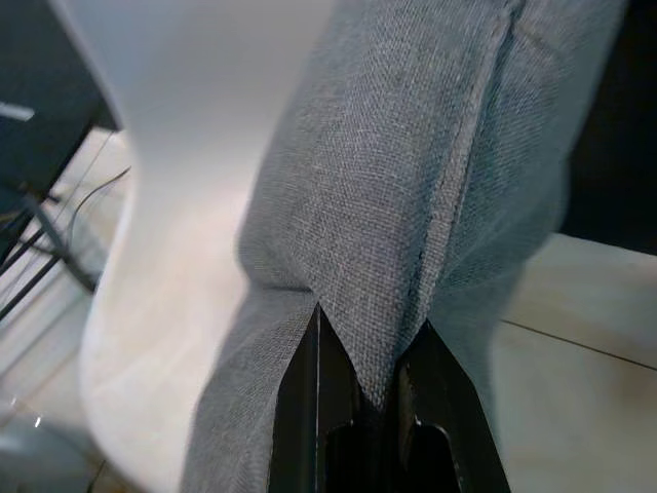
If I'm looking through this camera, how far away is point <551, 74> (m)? 0.092 meters
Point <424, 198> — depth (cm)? 8.0 centimeters
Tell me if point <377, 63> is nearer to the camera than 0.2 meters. yes
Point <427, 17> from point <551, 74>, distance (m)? 0.031 meters
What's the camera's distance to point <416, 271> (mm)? 76 millimeters
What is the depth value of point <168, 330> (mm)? 506 millimeters
